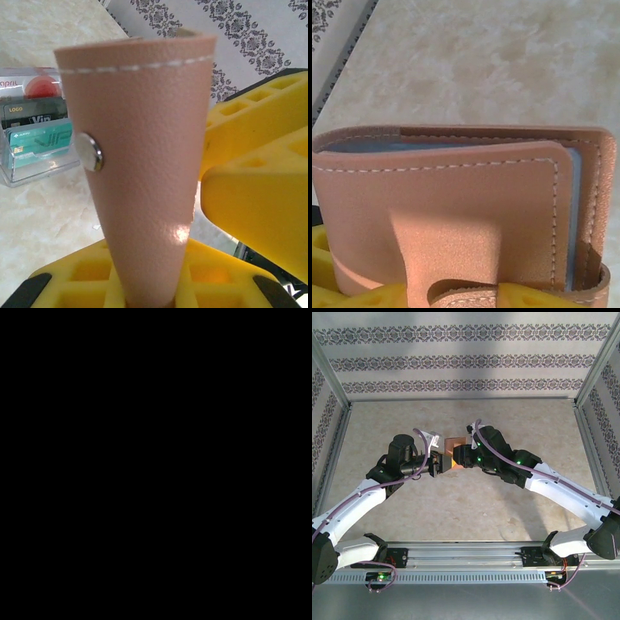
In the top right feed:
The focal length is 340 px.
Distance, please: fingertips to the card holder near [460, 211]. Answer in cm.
2.8 centimeters
